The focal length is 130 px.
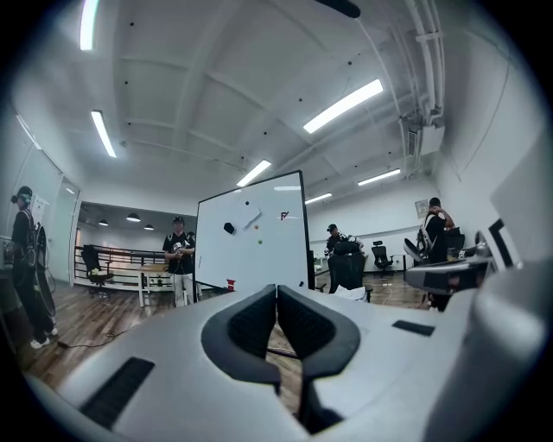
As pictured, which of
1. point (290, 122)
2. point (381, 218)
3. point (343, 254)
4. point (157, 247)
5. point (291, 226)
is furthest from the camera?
point (381, 218)

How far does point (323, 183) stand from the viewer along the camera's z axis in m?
4.672

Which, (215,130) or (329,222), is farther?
(329,222)

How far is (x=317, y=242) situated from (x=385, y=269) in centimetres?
279.6

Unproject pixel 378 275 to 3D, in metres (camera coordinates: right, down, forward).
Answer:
(3.416, 1.871, 3.567)

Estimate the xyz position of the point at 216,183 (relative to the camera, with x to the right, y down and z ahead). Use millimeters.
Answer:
(-2082, -1287, 4174)

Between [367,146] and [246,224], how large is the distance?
3.776 m

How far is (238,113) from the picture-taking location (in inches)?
88.77

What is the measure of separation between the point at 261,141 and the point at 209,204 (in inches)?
100.21

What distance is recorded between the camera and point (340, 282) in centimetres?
163.3

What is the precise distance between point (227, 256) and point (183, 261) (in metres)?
1.267

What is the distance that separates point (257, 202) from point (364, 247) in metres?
4.665

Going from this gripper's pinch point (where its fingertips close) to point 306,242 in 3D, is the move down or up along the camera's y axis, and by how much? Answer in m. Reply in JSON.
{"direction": "down", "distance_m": 0.084}

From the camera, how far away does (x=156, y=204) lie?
2.935 m

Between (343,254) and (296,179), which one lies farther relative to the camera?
(343,254)

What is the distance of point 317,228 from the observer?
5361 mm

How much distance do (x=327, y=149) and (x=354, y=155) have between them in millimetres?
1053

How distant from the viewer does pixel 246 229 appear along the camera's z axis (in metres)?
1.038

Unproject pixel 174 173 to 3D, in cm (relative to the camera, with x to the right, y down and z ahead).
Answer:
(-315.4, -147.8, 330.9)

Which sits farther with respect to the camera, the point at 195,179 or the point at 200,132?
the point at 195,179

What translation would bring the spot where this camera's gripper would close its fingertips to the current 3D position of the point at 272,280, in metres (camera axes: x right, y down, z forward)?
(-0.038, 0.367, 0.748)

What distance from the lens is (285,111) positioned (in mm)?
2199

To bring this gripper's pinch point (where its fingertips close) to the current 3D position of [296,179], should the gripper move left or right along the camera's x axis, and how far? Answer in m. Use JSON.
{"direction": "right", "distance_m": 0.138}

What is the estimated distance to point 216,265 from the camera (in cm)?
111.6

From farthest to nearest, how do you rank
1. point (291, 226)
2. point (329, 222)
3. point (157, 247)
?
point (329, 222), point (157, 247), point (291, 226)

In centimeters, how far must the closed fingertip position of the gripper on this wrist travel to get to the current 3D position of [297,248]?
74.1

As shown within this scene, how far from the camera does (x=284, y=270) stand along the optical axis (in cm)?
83.6
